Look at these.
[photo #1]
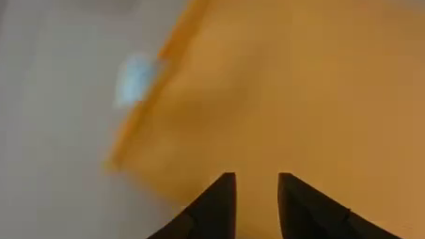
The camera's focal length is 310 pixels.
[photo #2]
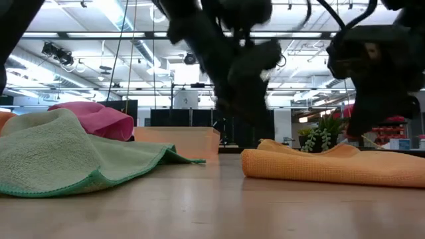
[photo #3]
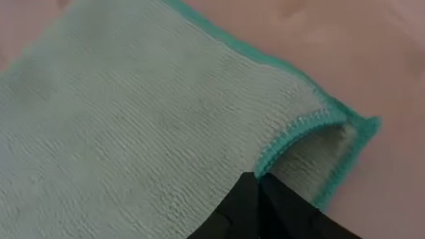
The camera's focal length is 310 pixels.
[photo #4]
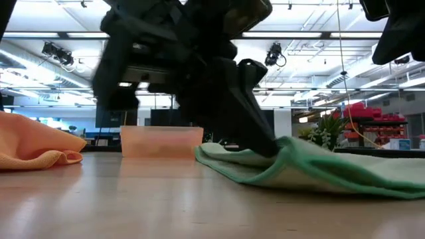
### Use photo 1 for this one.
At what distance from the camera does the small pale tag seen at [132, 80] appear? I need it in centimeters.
15.5 cm

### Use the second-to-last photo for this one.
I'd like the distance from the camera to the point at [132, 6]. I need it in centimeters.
19.1 cm

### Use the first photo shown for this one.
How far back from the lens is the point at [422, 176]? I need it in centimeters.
14.3 cm

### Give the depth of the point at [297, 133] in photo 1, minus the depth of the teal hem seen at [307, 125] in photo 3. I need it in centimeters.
2.2 cm

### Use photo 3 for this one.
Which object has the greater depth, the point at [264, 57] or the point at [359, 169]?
the point at [264, 57]

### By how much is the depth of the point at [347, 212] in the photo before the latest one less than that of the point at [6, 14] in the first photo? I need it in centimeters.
4.5 cm

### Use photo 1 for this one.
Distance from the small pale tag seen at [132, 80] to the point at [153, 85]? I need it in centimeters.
1.1 cm

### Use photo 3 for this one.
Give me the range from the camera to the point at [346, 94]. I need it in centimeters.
13.9 cm

